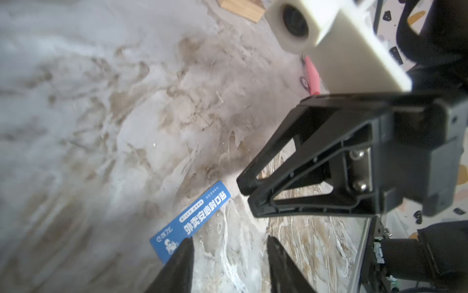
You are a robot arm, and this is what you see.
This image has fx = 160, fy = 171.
left/right distance from the fingertips to the blue label located at 184,226
[inches] Reply in plain English.
Should be 1.5 in to the left.
Distance of the blue label located at 184,226 from the lens, in inches? Reply in plain English.
Looks like 5.3 in.
